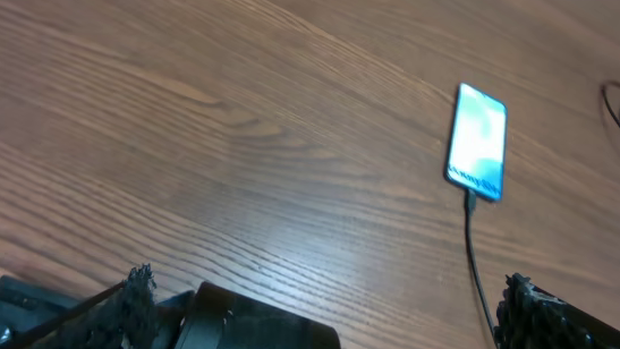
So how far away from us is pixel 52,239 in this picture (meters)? Pixel 52,239 sits about 0.282 meters away.
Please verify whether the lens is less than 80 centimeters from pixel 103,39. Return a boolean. True
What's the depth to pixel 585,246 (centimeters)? Pixel 585,246 sits about 44.0 centimeters away.
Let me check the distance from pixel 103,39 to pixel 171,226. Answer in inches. roughly 7.8 inches
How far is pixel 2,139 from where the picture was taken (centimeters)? It's about 29.9 centimeters away.
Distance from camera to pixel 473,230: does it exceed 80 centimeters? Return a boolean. False
